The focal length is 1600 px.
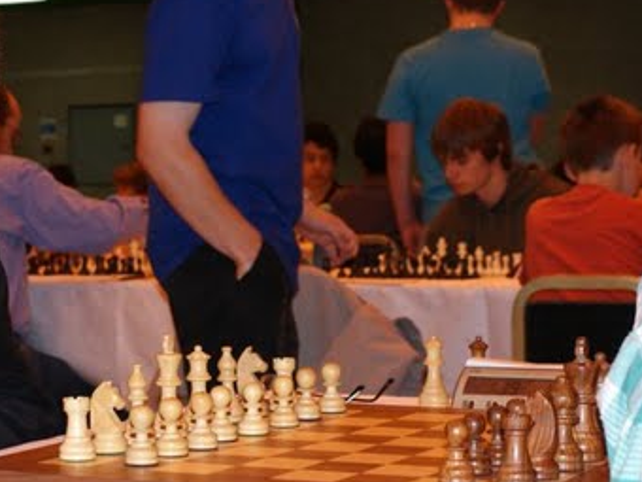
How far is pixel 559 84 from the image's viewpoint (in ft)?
43.5

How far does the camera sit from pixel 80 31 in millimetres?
14041

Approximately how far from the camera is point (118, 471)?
1.86 m

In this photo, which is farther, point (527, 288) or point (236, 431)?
point (527, 288)

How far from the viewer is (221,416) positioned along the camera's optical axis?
2.15 m

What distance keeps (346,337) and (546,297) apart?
66cm

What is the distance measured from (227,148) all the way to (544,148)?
10275mm

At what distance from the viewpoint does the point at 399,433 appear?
7.08 feet

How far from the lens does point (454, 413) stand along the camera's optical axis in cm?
236

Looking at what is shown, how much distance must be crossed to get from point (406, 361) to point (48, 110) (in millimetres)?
10094

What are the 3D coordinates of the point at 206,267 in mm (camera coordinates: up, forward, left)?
(-54, 3247, 231)

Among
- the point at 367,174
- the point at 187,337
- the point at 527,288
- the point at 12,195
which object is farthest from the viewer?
the point at 367,174

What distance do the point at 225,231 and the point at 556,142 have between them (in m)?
10.4

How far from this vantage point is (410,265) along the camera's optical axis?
581 centimetres

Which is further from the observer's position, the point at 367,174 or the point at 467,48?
the point at 367,174

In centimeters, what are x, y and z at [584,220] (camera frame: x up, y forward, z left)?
(6, 464, -75)

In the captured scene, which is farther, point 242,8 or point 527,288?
point 527,288

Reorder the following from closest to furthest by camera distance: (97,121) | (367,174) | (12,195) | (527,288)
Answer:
(527,288) < (12,195) < (367,174) < (97,121)

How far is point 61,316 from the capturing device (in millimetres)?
6012

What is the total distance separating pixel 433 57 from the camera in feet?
22.1

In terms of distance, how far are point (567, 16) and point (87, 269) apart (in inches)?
299

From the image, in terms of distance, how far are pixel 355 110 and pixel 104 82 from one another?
2.22 m

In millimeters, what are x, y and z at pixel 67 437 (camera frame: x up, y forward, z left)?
(-245, 1985, 316)
